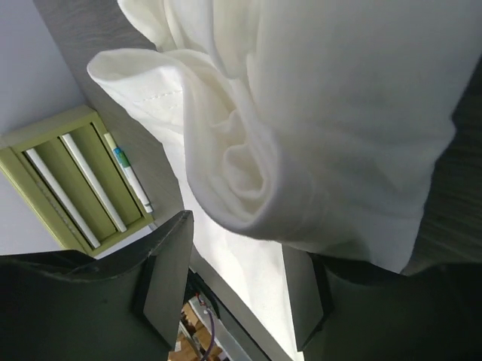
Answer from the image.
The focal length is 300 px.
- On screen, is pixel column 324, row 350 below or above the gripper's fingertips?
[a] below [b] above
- [a]
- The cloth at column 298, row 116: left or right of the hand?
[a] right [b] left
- [a]
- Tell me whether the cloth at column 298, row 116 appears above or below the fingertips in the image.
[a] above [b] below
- [a]
